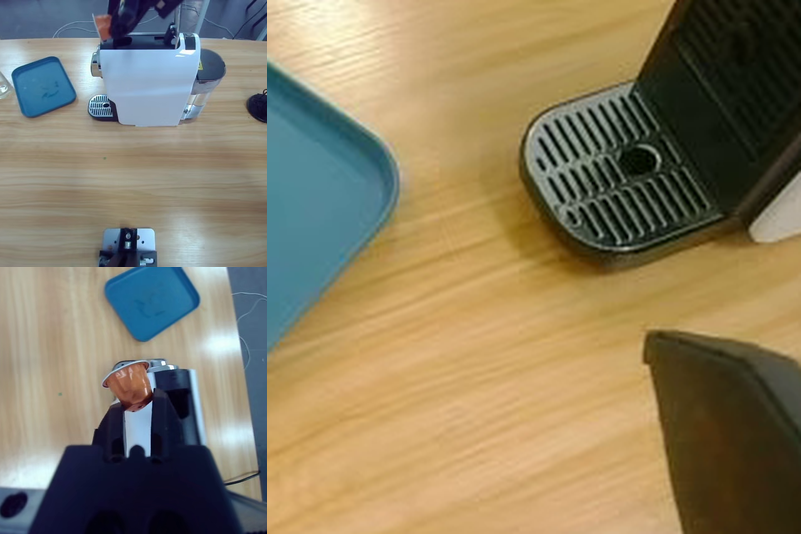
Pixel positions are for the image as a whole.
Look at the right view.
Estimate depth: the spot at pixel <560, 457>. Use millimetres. Approximately 321 mm.
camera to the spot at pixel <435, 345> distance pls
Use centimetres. The depth is 33.2 cm.
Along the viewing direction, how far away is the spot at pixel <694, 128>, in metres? 0.378 m, roughly.
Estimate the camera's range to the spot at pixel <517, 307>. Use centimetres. That's 35.3 cm.
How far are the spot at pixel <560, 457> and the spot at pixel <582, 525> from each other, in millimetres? Just about 30 mm.
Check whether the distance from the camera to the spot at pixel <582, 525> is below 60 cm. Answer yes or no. Yes
